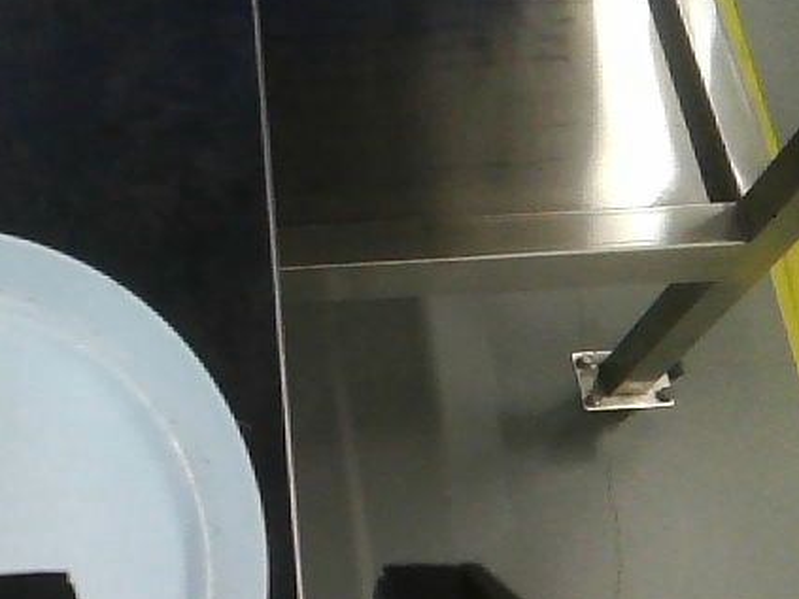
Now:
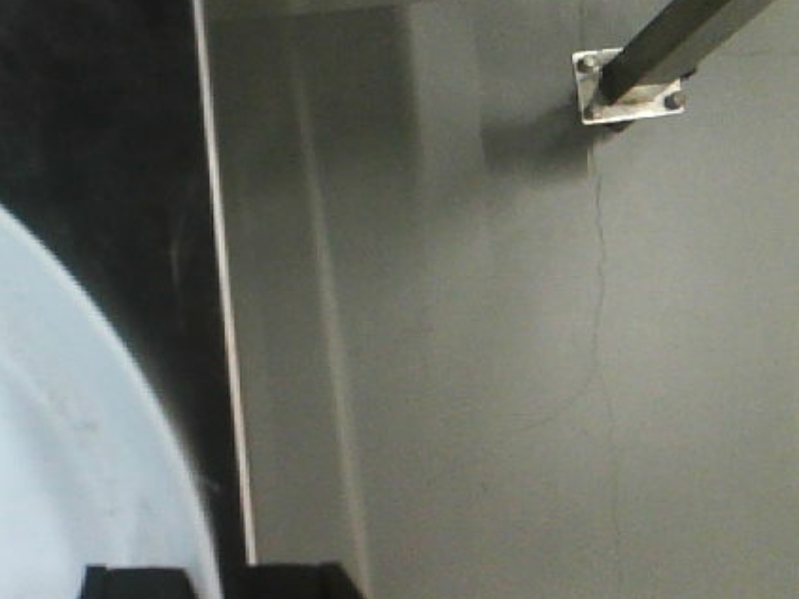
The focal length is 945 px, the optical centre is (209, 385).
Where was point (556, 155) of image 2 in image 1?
[566, 439]
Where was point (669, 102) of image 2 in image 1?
[660, 396]
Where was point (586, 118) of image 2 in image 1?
[588, 405]
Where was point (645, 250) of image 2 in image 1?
[657, 526]
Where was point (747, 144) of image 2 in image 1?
[740, 436]
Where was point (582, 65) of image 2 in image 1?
[581, 362]
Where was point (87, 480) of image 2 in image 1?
[194, 455]
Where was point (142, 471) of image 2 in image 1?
[228, 442]
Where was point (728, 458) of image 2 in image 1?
out of view
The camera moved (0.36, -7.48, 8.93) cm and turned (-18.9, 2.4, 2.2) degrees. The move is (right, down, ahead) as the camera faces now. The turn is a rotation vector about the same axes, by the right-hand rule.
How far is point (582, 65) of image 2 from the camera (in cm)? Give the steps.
Match in image 1: (581, 362)
Lens distortion: small
With the camera's turn undone = (581, 362) rotated by (18.9, -2.4, -2.2) degrees = (552, 24)
Parallax in y = 24 - 65 = -41 px
Pixels from centre = 24 - 385 = -361 px
Depth = (focal length * move down - pixels from centre * move ahead) / parallax = (945 * (-7.48) - (-361) * 8.93) / (-41) = (-7068.6 - (-3223.73)) / (-41) = -3844.87 / (-41) = 93.8 cm
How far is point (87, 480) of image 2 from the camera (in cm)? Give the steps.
Match in image 1: (194, 455)
Lens distortion: small
With the camera's turn undone = (194, 455) rotated by (18.9, -2.4, -2.2) degrees = (150, 139)
Parallax in y = 139 - 480 = -341 px
Pixels from centre = 139 - 385 = -246 px
Depth = (focal length * move down - pixels from centre * move ahead) / parallax = (945 * (-7.48) - (-246) * 8.93) / (-341) = (-7068.6 - (-2196.78)) / (-341) = -4871.82 / (-341) = 14.3 cm
